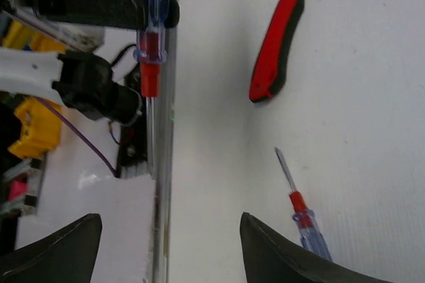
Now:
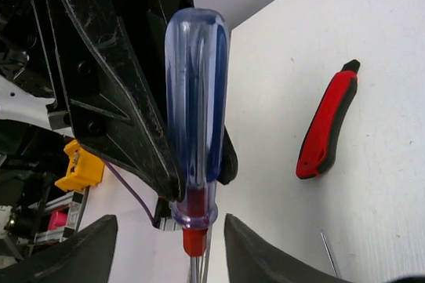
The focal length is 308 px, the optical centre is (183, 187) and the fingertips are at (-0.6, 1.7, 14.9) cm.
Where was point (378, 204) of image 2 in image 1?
[327, 116]
